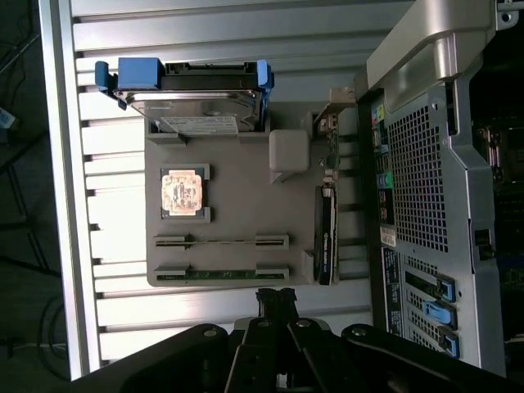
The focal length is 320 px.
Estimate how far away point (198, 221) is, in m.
0.347
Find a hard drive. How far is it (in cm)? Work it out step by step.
Location: (188, 100)
Endpoints: (109, 96), (268, 99)
Size in the image = sqrt((268 - 109)^2 + (99 - 96)^2) = 159 px
True size ≈ 11.2 cm
Distance = focal length * true size / size in the image = 320 * 11.2 / 159 = 22.5 cm
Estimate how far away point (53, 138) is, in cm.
36.3
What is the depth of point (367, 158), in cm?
35.3
